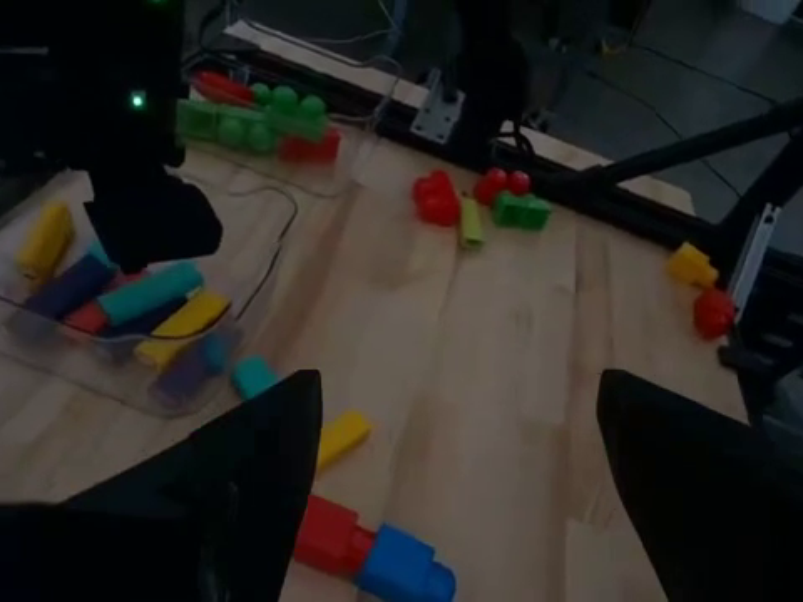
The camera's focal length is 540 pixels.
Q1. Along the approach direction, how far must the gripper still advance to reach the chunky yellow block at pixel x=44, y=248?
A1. 31.3 cm

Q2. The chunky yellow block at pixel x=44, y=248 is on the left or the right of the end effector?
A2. left

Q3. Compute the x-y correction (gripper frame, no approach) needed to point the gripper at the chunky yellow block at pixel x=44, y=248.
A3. left by 30.5 cm, then down by 4.6 cm

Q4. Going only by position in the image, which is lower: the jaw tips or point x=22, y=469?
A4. point x=22, y=469

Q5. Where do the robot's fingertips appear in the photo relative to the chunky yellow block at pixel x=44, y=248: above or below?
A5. below

